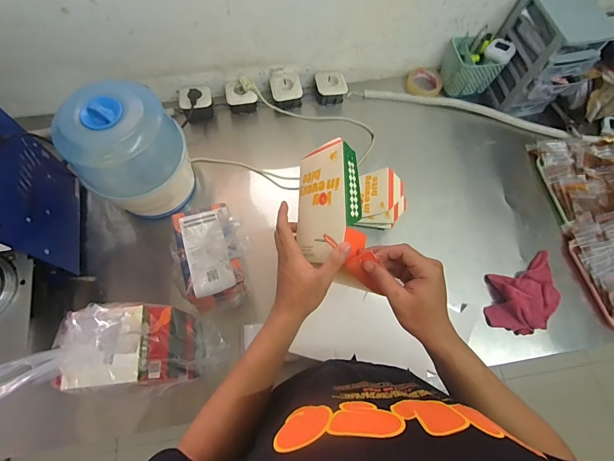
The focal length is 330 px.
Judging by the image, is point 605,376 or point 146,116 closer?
point 146,116

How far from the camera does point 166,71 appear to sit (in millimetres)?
844

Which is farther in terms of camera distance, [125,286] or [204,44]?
[125,286]

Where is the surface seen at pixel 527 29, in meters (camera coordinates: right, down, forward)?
(0.532, -0.484, 0.814)

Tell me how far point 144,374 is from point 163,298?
56.0cm

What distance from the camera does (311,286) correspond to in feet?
1.329

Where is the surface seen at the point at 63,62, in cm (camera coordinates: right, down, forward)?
(-57.2, -39.4, 76.9)

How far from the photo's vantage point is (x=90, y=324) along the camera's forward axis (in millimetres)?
369

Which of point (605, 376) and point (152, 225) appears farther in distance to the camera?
point (605, 376)

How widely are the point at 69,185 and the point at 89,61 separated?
0.987 feet

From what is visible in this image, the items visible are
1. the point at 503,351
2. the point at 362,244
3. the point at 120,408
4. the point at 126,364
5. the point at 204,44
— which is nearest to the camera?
the point at 362,244

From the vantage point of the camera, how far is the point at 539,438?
1.258 feet

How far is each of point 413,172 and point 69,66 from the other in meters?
0.906

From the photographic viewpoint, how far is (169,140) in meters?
0.664

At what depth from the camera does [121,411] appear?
1.312 m

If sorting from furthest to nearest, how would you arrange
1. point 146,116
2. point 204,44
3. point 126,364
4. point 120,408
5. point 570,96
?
point 120,408, point 570,96, point 204,44, point 146,116, point 126,364

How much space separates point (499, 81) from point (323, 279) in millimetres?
865

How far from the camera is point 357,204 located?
431 mm

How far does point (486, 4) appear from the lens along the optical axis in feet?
2.695

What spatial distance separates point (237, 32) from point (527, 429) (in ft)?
2.912

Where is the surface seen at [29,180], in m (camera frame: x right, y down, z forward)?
(-0.523, -0.094, 0.617)

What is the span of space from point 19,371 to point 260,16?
77.8cm

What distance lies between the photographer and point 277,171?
0.843 metres
